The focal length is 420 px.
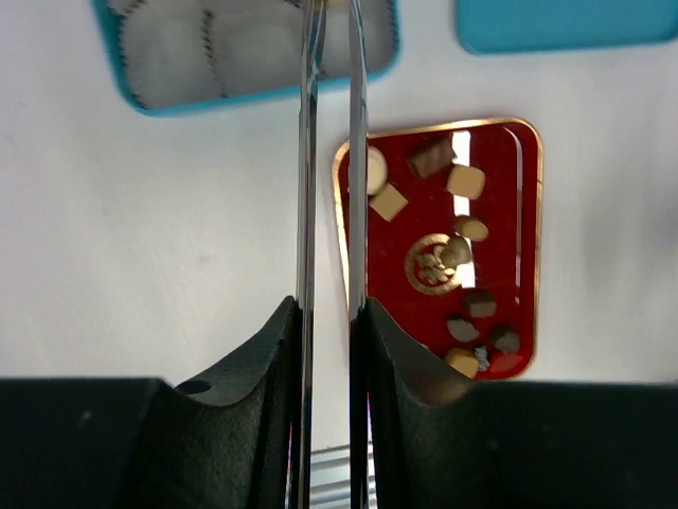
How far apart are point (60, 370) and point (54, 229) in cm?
13.2

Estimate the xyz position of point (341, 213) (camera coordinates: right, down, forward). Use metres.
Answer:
(0.001, -0.035, 0.336)

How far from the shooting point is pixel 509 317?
1.268 ft

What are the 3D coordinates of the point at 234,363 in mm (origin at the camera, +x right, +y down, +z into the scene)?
(-22, 23, 88)

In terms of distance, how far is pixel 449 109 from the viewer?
33.0cm

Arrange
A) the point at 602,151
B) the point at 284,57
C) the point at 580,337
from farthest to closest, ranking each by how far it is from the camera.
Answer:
the point at 580,337 > the point at 602,151 > the point at 284,57

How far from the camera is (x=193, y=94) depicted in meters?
0.29

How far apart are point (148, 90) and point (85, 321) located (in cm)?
20.7

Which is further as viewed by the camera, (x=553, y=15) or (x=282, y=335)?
(x=553, y=15)

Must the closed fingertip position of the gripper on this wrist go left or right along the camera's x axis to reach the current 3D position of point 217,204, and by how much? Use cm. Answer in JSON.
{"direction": "left", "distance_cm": 9.6}

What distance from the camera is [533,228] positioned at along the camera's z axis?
352 mm

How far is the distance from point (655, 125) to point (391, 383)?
0.39 metres

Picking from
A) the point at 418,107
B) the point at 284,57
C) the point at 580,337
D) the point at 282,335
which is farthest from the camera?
the point at 580,337

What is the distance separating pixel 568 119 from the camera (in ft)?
1.11

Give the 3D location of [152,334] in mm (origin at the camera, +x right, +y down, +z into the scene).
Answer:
(-167, 69, 368)

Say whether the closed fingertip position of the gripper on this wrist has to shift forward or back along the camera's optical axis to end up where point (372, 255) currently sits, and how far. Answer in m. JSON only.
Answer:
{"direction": "forward", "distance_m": 0.210}

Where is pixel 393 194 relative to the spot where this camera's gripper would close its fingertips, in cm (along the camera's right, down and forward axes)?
(4.5, -6.7, 17.7)

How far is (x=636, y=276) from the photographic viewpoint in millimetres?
388

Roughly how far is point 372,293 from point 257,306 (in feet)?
0.33

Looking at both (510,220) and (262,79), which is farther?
(510,220)

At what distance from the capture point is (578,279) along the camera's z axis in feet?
1.26

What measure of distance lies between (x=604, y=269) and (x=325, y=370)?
27.6cm

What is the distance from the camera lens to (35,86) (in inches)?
11.88

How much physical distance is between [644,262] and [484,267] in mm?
156

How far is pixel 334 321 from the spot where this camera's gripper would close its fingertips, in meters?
0.23

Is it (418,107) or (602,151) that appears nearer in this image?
(418,107)

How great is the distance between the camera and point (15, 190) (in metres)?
0.32
